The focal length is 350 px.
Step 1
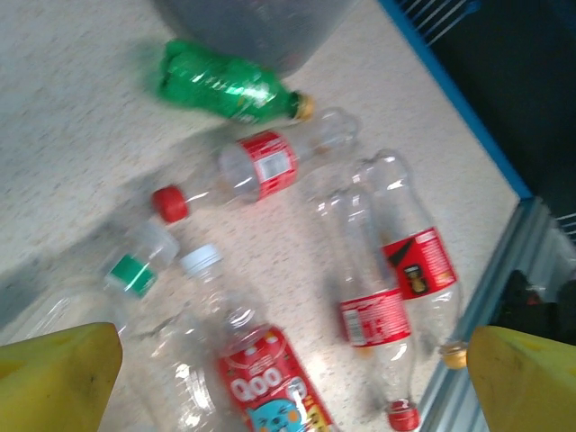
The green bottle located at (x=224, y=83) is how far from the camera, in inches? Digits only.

13.0

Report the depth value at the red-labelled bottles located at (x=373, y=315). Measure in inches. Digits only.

13.0

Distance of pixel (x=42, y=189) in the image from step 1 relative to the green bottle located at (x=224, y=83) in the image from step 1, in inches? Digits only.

7.0

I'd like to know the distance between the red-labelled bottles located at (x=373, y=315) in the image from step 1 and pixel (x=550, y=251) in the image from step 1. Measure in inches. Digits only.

20.3

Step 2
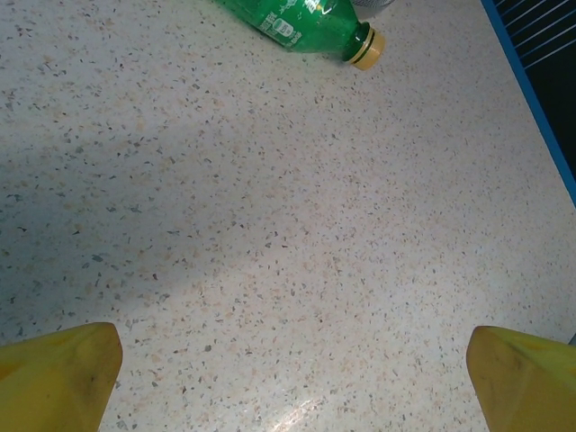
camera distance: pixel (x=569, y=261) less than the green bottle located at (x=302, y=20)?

No.

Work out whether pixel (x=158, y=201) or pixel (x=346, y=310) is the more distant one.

pixel (x=346, y=310)

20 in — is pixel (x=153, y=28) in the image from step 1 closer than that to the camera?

Yes.

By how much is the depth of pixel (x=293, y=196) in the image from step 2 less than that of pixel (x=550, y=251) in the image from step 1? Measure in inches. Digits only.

15.7

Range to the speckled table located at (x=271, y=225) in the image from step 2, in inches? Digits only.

9.0

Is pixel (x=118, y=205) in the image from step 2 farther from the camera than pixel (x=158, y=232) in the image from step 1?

No.

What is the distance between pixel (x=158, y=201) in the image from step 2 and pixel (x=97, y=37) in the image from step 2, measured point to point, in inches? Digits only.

4.1

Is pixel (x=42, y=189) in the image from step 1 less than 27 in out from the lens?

Yes.

